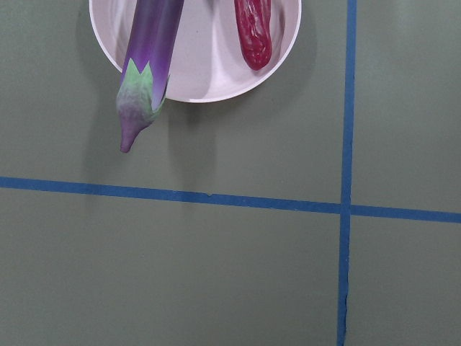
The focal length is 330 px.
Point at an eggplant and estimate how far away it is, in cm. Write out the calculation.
Location: (155, 42)
Endpoints: (123, 70), (168, 78)
Size in the image = sqrt((168 - 123)^2 + (78 - 70)^2) = 46 px
Physical size ≈ 3.6 cm
Distance from the camera = focal length * physical size / size in the image = 330 * 3.6 / 46 = 25.8 cm
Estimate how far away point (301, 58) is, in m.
0.34
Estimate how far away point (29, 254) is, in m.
0.31
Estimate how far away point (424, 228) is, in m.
0.33
